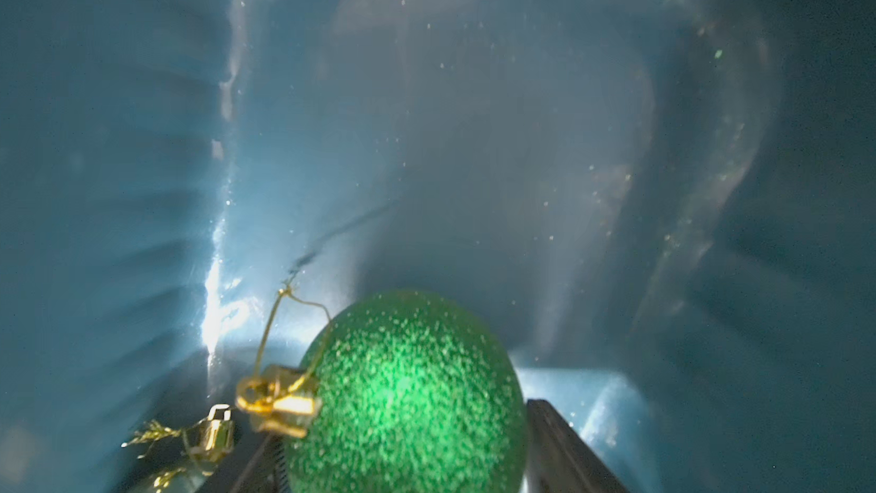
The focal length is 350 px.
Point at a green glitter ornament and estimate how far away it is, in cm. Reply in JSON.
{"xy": [417, 436], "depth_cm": 7.1}
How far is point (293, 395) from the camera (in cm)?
7.5
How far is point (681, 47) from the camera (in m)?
0.09
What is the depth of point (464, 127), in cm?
10.1
